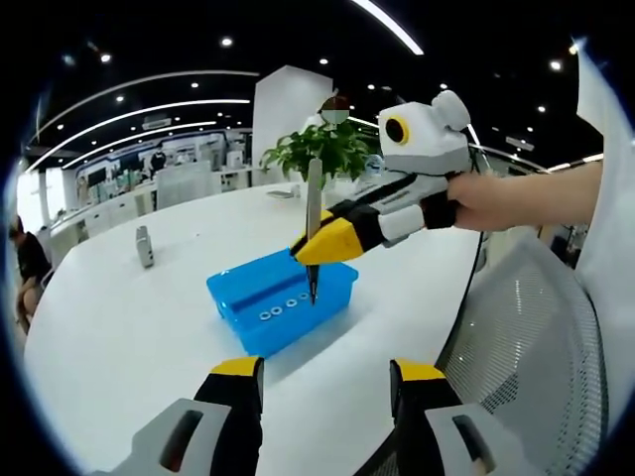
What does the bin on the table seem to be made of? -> It seems to be made of plastic.
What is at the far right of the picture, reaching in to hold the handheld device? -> It is a person's bare arm and hand.
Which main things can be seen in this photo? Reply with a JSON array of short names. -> ["white table", "blue bin", "small white rings", "handheld gripper", "person's arm", "green plant", "mesh chair", "ceiling lights", "yellow-tipped gripper fingers"]
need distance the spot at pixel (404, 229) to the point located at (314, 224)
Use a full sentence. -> A straight line from the spot at pixel (404, 229) to the point located at (314, 224) would be 6.8 cm long.
